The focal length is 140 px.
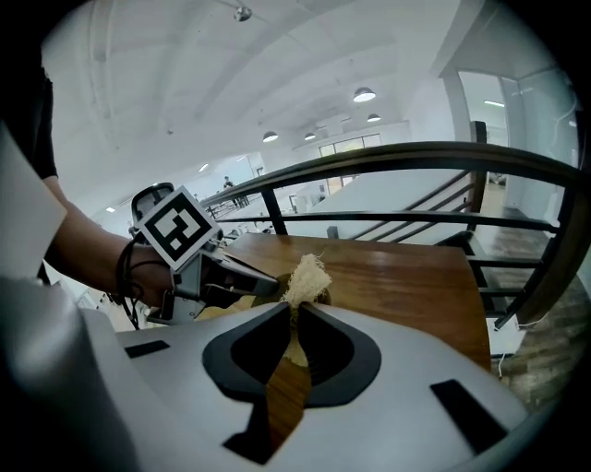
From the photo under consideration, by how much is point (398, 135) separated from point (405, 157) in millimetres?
7229

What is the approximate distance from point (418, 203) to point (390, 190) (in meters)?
0.41

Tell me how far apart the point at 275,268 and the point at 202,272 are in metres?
0.32

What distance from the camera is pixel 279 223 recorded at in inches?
30.82

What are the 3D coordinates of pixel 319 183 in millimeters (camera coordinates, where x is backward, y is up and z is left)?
(-7299, 2810, -1388)

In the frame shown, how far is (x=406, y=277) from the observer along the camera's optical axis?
0.908 ft

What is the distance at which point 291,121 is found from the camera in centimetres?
485.4

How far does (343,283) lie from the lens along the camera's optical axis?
1.082 ft

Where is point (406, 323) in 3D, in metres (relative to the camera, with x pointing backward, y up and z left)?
(-0.193, -0.168, -0.215)

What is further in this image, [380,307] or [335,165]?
[335,165]

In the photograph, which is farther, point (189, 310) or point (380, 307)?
point (380, 307)

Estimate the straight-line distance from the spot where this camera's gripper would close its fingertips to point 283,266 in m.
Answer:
0.36

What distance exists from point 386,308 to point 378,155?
1.351 feet

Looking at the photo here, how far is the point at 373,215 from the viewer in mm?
472

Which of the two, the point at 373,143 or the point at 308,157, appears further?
the point at 308,157

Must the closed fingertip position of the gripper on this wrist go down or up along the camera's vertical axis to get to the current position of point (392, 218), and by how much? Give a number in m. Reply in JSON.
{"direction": "up", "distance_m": 0.114}

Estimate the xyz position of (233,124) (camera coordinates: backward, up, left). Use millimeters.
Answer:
(-3942, 3929, 2157)

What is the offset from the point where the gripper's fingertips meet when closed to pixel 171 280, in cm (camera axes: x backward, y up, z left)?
(-3.5, -0.7, 15.2)

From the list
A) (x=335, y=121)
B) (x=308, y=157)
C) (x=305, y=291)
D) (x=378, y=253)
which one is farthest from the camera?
(x=308, y=157)

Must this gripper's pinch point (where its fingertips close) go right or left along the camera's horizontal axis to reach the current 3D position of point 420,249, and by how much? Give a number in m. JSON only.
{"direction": "right", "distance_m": 0.385}

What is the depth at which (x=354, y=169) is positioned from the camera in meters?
0.41

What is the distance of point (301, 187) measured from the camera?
7.19 metres

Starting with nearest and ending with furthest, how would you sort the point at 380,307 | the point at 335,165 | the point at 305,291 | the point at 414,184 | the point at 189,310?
the point at 305,291 → the point at 189,310 → the point at 380,307 → the point at 335,165 → the point at 414,184

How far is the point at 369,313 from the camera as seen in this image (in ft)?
0.79

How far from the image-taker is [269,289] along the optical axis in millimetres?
190

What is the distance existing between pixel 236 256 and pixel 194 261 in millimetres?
506

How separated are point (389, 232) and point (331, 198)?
1.04 meters
